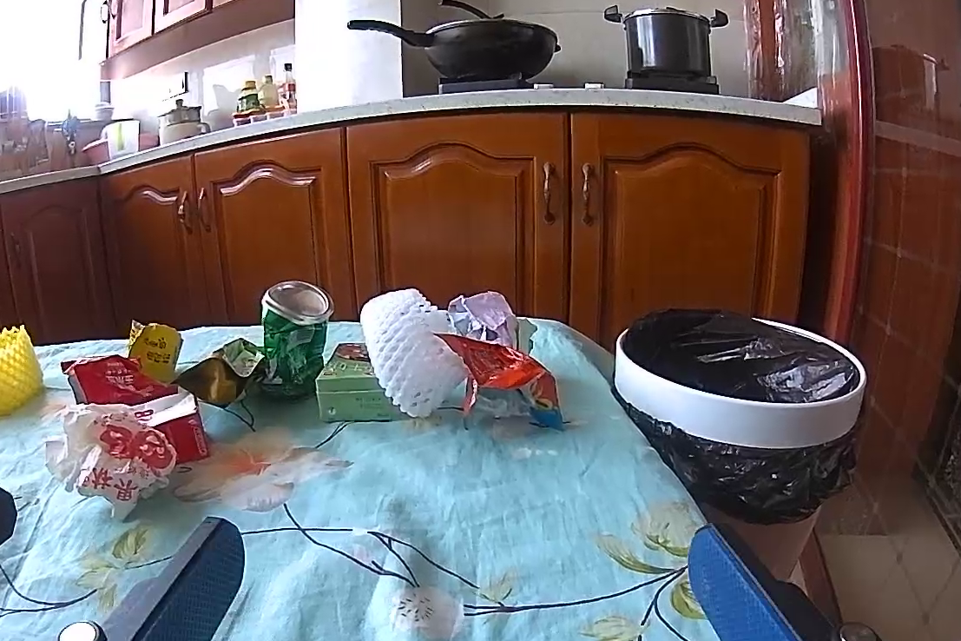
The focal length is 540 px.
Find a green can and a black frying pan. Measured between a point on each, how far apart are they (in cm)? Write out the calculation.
Green can: at (294, 307), depth ~ 36.8 cm
Black frying pan: at (492, 44), depth ~ 103.6 cm
Gap in the image plane ~ 70.5 cm
Depth gap = 103.6 - 36.8 = 66.8 cm
Total distance = sqrt(gap in the image plane**2 + depth gap**2) = sqrt(70.5**2 + 66.8**2) = 97.1 cm
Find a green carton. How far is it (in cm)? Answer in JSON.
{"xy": [347, 389], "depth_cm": 34.8}
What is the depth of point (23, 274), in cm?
108.5
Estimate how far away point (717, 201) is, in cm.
84.8
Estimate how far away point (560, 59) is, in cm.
131.2
